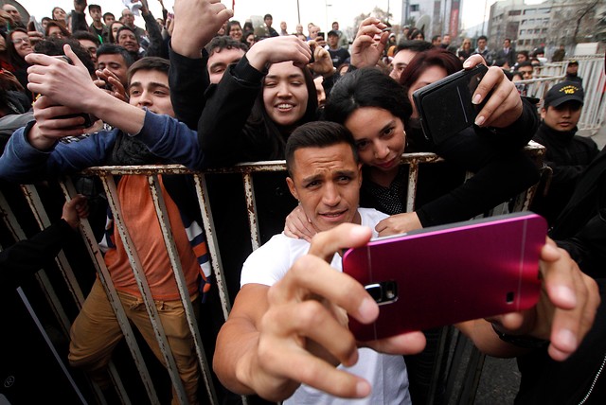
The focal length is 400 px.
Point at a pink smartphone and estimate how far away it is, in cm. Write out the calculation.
Location: (449, 272)
Edges: (350, 318), (543, 244)
Size in the image = sqrt((543 - 350)^2 + (318 - 244)^2) = 207 px
Real size ≈ 13.5 cm
Distance = focal length * real size / size in the image = 400 * 13.5 / 207 = 26.1 cm
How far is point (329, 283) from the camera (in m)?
0.239
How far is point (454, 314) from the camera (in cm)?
27.8
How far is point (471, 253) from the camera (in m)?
0.262
